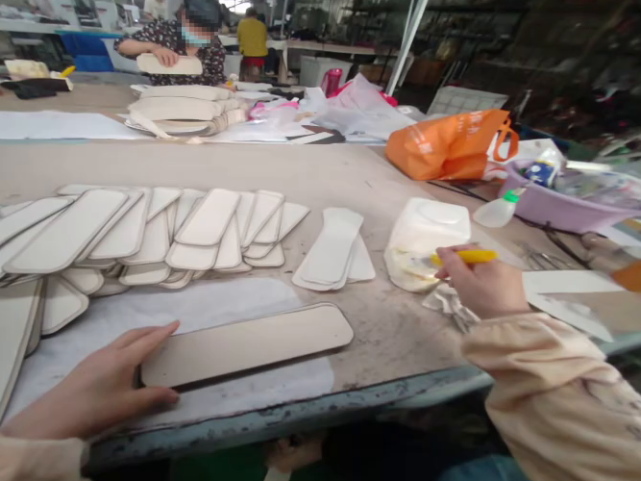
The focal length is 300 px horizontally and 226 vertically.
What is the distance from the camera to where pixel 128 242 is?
40.3 cm

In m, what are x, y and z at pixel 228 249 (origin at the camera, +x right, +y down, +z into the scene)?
(-0.147, 0.018, 0.461)

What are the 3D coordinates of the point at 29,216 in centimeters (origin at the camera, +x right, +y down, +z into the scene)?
(-44.0, -4.7, 39.6)

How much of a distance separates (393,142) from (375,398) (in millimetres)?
917

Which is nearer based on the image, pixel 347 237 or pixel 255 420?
pixel 255 420

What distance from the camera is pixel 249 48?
4176mm

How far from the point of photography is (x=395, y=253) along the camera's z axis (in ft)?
1.744

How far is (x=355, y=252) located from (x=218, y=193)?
0.326 metres

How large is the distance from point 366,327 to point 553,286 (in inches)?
14.98

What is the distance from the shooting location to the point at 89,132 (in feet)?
2.629

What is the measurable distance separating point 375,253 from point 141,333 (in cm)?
42.4

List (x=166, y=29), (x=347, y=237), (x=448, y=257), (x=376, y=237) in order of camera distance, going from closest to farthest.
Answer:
(x=448, y=257)
(x=347, y=237)
(x=376, y=237)
(x=166, y=29)

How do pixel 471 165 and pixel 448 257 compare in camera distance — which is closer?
pixel 448 257

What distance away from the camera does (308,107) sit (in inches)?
55.28

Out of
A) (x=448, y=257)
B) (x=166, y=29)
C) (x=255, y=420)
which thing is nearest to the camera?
(x=255, y=420)

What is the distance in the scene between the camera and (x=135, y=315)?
38.0 centimetres

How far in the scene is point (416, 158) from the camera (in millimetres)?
861

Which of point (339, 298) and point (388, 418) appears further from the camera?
point (388, 418)

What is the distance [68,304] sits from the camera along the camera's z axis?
0.343 meters

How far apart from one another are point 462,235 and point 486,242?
232 mm

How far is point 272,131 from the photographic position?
105.0 cm

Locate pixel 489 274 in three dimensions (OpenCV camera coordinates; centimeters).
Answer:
(18.2, 4.7, 35.7)

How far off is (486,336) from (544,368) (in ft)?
0.171
